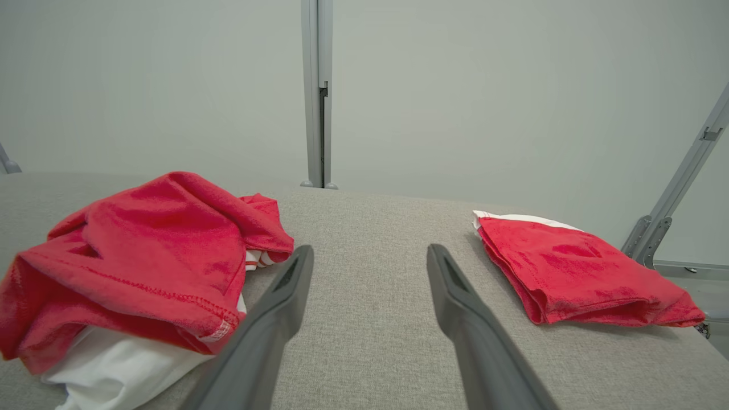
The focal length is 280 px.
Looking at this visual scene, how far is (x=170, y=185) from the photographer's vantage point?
0.20 meters

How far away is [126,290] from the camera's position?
137 mm

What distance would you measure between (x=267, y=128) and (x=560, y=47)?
2.396ft

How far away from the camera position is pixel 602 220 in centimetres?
82.8

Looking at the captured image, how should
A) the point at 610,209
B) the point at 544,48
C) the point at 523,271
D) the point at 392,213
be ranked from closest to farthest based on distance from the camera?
the point at 523,271 < the point at 392,213 < the point at 544,48 < the point at 610,209

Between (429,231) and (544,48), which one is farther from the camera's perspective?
(544,48)

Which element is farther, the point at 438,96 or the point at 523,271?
the point at 438,96

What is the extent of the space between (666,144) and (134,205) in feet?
3.60

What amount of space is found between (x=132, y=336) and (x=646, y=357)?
375 mm

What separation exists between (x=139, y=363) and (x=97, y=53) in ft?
3.04

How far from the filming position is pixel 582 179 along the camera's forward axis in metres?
0.77

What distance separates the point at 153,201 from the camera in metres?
0.20

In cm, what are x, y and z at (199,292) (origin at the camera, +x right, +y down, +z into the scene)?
(-9.2, 3.6, 15.6)

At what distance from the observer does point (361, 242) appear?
12.77 inches

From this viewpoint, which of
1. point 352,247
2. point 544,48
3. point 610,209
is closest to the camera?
point 352,247

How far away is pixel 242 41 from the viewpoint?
65.4cm

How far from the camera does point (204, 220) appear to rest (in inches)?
8.29

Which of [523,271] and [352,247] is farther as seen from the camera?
[352,247]

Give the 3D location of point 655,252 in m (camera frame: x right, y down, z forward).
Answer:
(0.926, 0.077, 0.862)

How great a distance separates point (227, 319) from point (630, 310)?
1.025ft

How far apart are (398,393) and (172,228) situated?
195mm

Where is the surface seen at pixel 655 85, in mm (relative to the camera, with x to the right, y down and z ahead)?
(696, -344, 636)

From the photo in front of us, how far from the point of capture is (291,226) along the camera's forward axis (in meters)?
0.34
